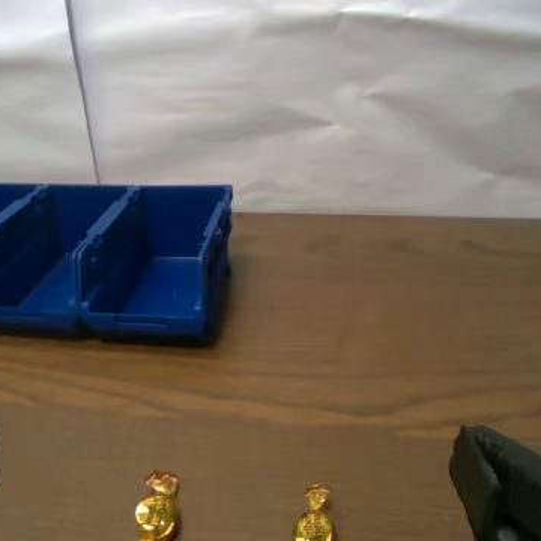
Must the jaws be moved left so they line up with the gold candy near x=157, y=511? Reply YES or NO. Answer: YES.
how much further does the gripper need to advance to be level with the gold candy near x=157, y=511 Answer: 0.095m.
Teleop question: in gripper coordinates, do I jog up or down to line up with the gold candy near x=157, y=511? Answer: Down.
